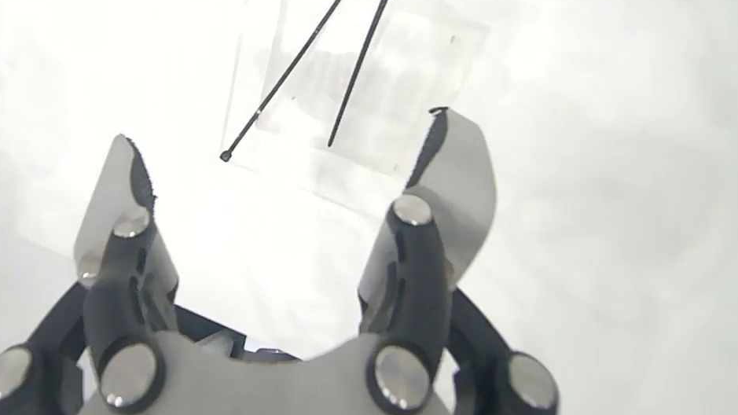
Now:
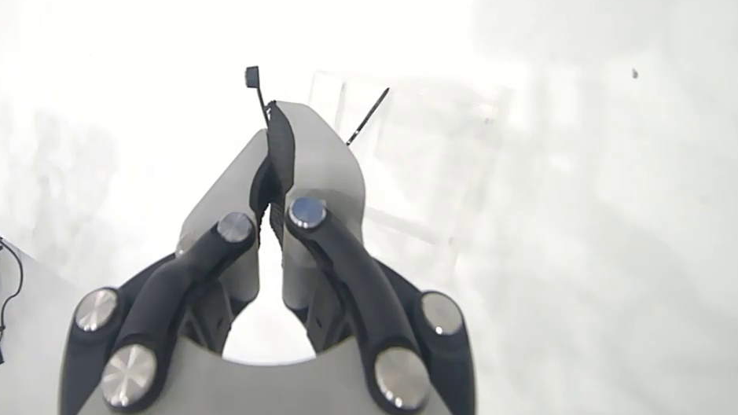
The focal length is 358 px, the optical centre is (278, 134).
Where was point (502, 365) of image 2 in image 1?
hidden
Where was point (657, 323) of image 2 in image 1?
[570, 235]
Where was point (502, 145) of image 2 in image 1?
[464, 67]
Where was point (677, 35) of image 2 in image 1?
out of view
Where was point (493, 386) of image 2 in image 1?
hidden
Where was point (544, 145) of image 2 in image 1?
[508, 68]
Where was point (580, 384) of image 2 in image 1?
[492, 284]
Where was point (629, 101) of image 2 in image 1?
[608, 21]
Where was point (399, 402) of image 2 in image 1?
on the gripper
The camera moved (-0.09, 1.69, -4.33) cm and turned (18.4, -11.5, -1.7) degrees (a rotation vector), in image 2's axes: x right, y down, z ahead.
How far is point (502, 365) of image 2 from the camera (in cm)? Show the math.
Same point in image 1: hidden, so can't triangulate
Estimated depth ≈ 19.9 cm
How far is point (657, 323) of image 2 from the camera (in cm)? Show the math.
Same point in image 1: (570, 235)
Lens distortion: small
Corrected for the turn = (570, 235) rotated by (-18.4, 11.5, 1.7) degrees = (792, 441)
Shift in x = 792 − 657 = 135 px
Pixels from centre = 792 − 278 = 514 px
Depth = (focal length × move right − pixels from centre × move ahead) / shift = (358 × (-0.09) − 514 × (-4.33)) / 135 = (-32.22 − (-2225.62)) / 135 = 2193.4 / 135 = 16.2 cm
